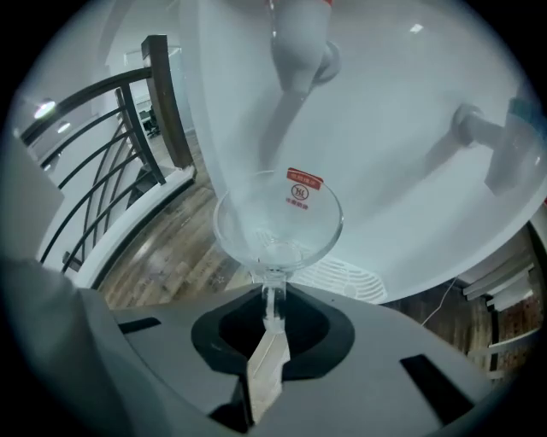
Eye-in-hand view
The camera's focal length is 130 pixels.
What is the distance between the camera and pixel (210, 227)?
736 mm
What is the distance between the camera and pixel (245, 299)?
76 mm
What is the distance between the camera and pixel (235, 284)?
551 mm
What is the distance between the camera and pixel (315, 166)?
92 mm
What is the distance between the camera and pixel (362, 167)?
74 mm
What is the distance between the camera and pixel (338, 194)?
104 mm
